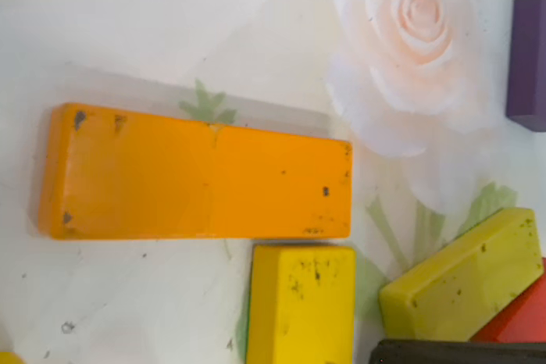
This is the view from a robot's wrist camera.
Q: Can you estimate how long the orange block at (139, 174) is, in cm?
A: ~8.6cm
